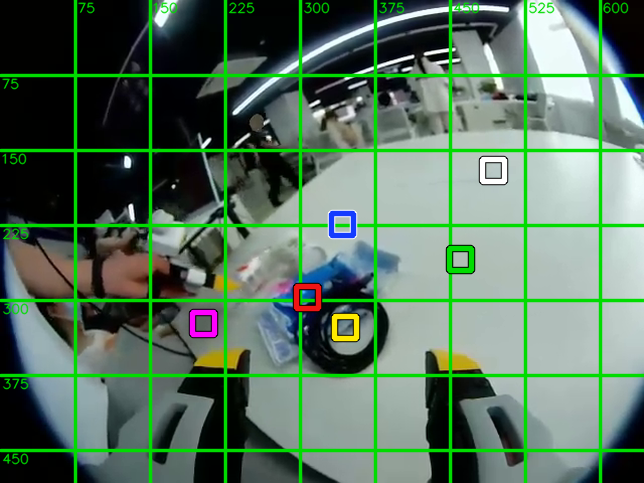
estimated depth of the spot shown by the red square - 299 millimeters
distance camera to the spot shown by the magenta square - 389 millimeters
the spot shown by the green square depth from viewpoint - 255 millimeters
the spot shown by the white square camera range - 389 millimeters
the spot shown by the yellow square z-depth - 241 millimeters
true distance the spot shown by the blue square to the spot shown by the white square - 412 millimeters
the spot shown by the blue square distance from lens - 466 millimeters
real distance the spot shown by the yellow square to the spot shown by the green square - 179 millimeters
